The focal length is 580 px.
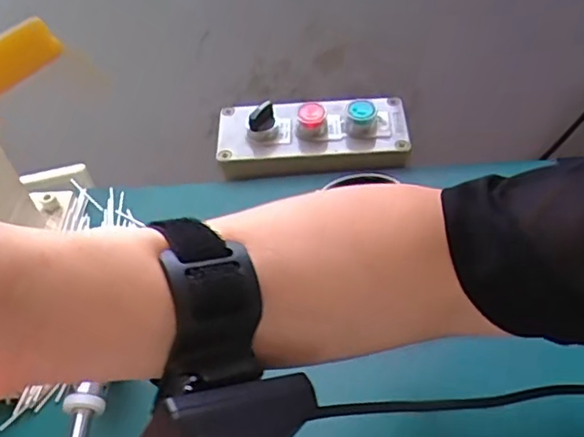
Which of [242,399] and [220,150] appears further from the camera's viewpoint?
[220,150]

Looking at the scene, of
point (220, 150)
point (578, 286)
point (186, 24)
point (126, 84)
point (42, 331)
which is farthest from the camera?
point (126, 84)

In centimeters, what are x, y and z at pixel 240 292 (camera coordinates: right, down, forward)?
(-1.9, 2.8, 21.7)

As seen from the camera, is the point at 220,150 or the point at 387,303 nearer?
the point at 387,303

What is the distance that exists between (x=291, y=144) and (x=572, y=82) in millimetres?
835

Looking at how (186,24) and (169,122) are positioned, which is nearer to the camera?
(186,24)

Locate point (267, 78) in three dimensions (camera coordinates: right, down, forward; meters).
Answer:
(-0.048, -0.271, 1.130)

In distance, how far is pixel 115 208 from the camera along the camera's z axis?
510 millimetres

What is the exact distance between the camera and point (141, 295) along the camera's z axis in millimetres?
203

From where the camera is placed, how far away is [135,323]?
0.203 m

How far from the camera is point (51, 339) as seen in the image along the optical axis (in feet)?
0.621

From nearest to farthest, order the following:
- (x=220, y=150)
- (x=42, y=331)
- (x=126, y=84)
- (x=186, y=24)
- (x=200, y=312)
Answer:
(x=42, y=331) < (x=200, y=312) < (x=220, y=150) < (x=186, y=24) < (x=126, y=84)

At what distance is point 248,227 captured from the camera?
0.243 metres

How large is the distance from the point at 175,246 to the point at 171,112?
3.678 feet

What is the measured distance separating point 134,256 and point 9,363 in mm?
52

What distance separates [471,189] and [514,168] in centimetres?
24.3

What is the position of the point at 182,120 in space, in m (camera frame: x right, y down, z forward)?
(-0.242, -0.216, 1.290)

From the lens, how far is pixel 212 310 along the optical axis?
21.1cm

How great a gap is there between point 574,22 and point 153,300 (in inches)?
36.79

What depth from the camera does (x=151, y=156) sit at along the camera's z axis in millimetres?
1403

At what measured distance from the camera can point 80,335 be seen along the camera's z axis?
7.67 inches

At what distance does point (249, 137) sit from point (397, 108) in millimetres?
147

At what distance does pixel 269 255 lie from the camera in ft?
0.773
